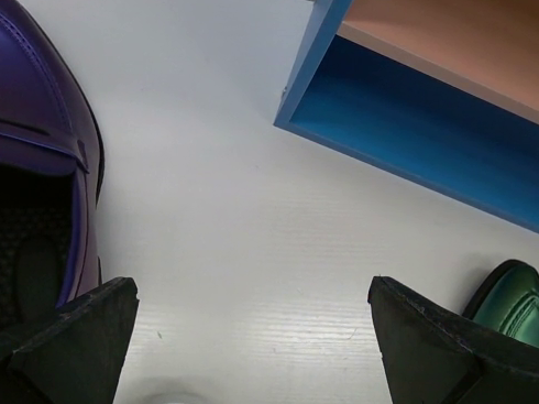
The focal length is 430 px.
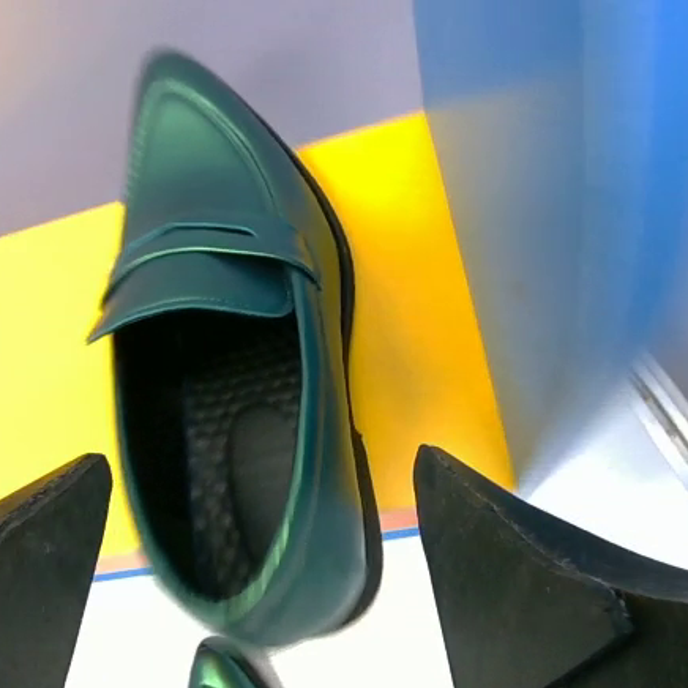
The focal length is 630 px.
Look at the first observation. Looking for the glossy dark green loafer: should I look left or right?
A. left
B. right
B.
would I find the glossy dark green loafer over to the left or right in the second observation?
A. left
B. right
A.
